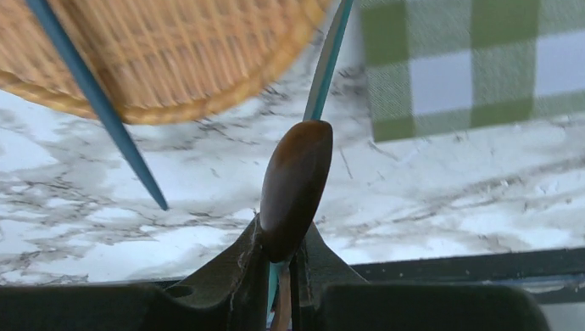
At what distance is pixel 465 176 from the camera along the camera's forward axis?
22.8 cm

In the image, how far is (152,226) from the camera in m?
0.29

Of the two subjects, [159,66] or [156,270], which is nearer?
[159,66]

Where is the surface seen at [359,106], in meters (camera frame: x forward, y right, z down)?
(0.190, 0.035, -0.030)

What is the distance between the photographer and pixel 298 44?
0.453 feet

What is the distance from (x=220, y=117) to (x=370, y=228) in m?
0.15

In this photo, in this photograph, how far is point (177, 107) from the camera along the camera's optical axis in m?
0.17

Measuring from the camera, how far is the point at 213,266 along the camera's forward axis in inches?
3.58

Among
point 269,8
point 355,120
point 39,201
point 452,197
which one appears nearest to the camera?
point 269,8

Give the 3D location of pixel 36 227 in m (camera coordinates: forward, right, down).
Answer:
(0.301, -0.208, 0.051)

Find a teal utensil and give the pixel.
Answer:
[329,64]

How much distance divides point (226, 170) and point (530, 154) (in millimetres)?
183

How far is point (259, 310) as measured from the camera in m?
0.10

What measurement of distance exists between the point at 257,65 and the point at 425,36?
0.07 meters

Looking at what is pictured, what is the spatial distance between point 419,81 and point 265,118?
0.08 m

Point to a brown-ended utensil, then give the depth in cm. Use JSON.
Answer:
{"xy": [296, 183], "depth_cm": 9.4}

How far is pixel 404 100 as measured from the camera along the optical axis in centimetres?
16.0

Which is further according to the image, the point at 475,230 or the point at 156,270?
the point at 156,270

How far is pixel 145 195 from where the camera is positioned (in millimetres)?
258
